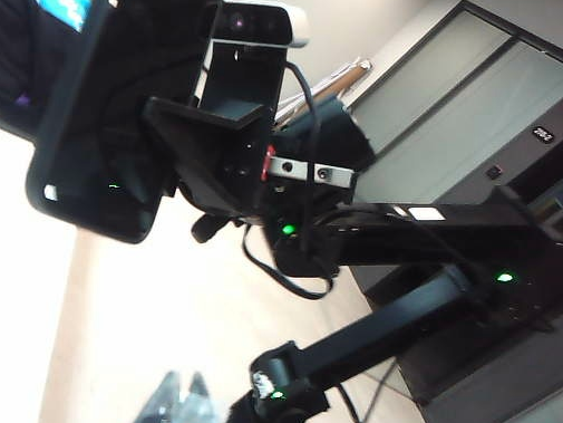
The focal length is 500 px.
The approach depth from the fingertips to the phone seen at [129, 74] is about 15cm.
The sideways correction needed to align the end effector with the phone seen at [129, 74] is 4cm to the left.
